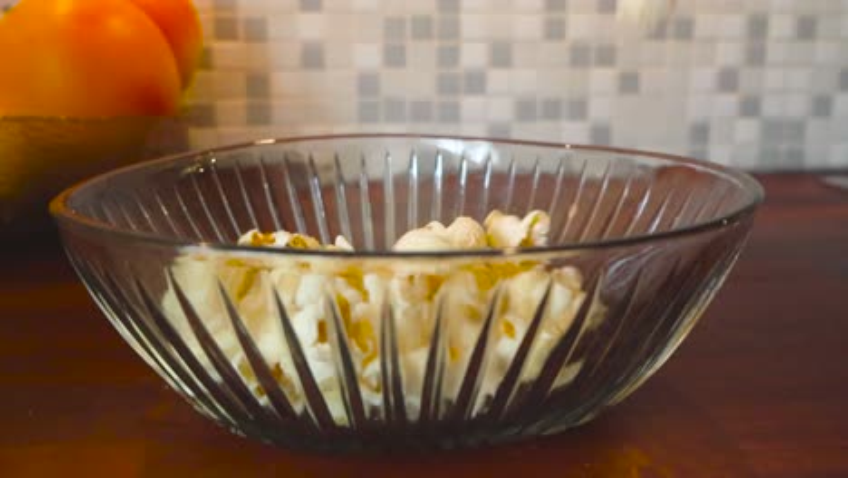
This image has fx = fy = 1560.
**Which one is deeper in the image, the popcorn or the white popcorn piece near (517, 229)?**
The white popcorn piece

**The popcorn — how long is it in cm? Round it. Spell it out.**
Eleven centimetres

